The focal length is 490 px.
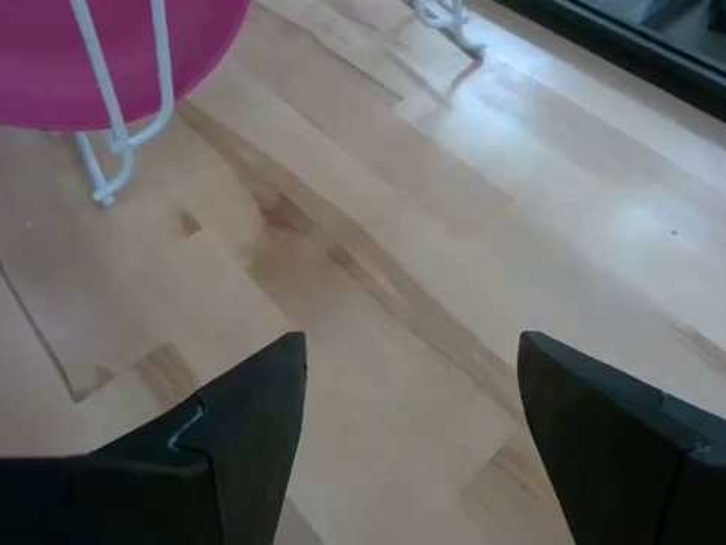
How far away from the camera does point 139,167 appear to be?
0.915ft

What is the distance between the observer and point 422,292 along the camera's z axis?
22.8cm

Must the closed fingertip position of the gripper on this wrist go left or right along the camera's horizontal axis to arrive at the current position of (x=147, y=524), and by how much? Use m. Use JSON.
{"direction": "left", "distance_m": 0.034}

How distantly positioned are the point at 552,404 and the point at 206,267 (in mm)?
189

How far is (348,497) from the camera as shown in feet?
0.594

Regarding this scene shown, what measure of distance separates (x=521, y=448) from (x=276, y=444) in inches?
5.34

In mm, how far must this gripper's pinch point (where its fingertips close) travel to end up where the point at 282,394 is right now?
37

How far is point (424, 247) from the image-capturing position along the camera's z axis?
24.2 cm

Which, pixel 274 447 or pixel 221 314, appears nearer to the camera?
pixel 274 447

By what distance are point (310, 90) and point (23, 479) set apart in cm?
30.5

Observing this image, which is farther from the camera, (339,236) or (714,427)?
(339,236)

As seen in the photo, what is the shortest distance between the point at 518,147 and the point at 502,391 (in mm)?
146

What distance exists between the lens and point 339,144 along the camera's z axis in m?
0.284

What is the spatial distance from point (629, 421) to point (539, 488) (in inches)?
5.16

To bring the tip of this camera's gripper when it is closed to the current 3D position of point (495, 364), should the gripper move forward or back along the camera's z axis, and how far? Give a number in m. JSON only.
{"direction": "forward", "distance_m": 0.099}

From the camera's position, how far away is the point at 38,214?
0.860 ft

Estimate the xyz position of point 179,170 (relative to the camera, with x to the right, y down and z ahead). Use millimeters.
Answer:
(-102, -57, 276)

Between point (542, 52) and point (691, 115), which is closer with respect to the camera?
point (691, 115)

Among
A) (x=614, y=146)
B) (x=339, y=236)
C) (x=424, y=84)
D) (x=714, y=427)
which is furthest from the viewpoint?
(x=424, y=84)

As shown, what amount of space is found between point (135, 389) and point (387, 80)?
230 millimetres

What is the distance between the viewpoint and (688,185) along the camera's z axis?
0.259m

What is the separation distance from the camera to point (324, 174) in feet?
0.888

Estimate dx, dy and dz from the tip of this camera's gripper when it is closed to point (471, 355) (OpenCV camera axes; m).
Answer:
(0.032, 0.017, 0.101)

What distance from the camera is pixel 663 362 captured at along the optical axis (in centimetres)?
20.4

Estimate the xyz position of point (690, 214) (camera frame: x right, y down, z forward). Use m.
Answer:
(0.170, -0.030, 0.248)

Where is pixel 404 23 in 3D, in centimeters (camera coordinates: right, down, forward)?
(3.0, -17.7, 34.8)

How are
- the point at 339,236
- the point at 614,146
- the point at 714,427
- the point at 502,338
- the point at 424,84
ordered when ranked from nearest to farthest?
the point at 714,427, the point at 502,338, the point at 339,236, the point at 614,146, the point at 424,84
